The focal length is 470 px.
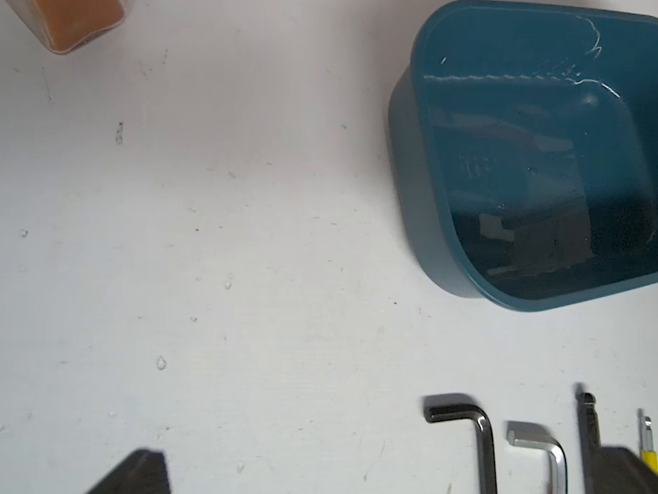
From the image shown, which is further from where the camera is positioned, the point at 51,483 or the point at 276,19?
the point at 276,19

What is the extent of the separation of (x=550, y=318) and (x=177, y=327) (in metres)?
0.233

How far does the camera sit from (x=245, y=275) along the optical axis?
0.257 m

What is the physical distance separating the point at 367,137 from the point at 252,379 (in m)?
0.147

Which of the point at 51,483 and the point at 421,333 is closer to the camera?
the point at 51,483

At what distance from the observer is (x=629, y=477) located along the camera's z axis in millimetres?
82

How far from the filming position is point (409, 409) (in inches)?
10.67

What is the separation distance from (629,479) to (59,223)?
0.796 feet

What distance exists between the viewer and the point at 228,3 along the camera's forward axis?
0.277m

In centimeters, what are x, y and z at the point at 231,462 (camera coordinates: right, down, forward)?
(-4.5, 9.6, 24.2)

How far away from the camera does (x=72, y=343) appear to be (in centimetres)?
23.1

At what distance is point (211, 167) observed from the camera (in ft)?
0.854

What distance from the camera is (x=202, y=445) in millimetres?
240

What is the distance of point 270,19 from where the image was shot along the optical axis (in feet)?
0.927

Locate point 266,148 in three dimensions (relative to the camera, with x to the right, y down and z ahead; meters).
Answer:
(-0.035, -0.054, 0.270)

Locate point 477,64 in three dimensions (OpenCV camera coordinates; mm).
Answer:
(105, -121, 312)

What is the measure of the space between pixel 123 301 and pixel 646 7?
1.602 feet

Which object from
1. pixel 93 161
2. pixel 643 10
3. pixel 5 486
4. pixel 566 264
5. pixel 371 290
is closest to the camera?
pixel 5 486

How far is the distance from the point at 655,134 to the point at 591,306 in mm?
143

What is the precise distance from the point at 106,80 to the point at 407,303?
0.657ft

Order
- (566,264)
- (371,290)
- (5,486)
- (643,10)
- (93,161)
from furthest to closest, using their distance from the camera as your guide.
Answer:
(643,10), (566,264), (371,290), (93,161), (5,486)

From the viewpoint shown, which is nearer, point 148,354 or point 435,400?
point 148,354

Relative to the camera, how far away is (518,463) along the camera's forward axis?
0.935 feet
